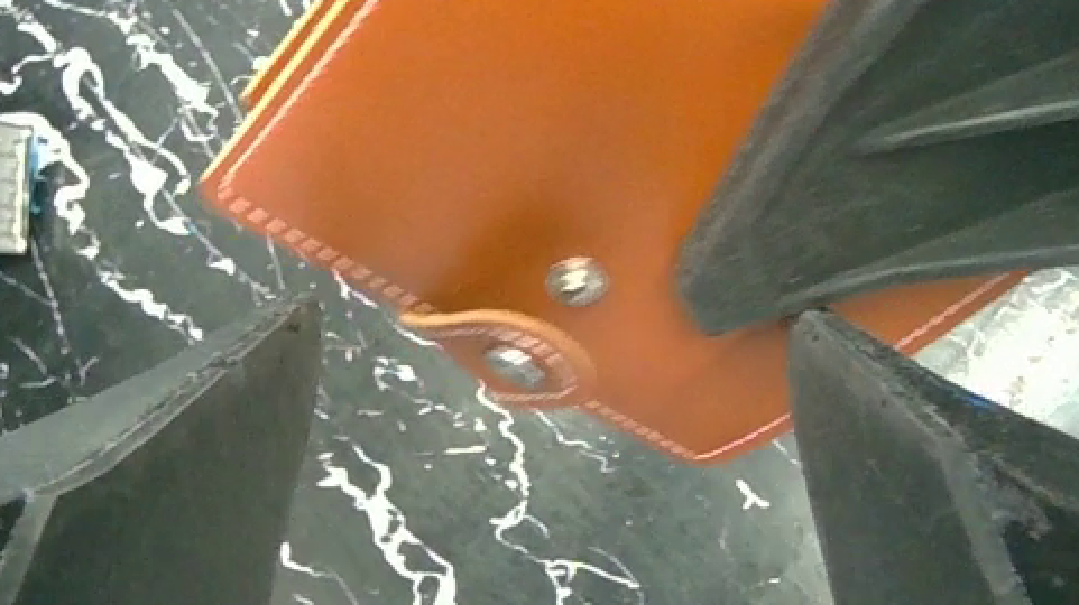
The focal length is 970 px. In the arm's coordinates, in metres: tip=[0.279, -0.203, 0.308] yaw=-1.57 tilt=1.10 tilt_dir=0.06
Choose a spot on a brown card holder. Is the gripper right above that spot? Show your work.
Brown card holder: at (510, 88)
Spot straight below the gripper: (545, 323)
Offset right in the picture: about -0.001 m
Offset up in the picture: about 0.027 m
Picture right, in the arm's axes = (cos(yaw), sin(yaw)) = (cos(-1.57), sin(-1.57)) = (0.001, -1.000)
Picture up, in the arm's axes = (-sin(yaw), cos(yaw)) = (1.000, 0.001)
Move = offset right * picture right + offset up * picture up = -0.001 * (0.001, -1.000) + 0.027 * (1.000, 0.001) = (0.027, 0.001) m
Goal = tip + move = (0.279, -0.203) + (0.027, 0.001) = (0.306, -0.202) m
Length of the move = sqrt(0.027^2 + 0.001^2) = 0.027 m
Lined up (within 0.02 m)? 0.027 >= 0.02, so no
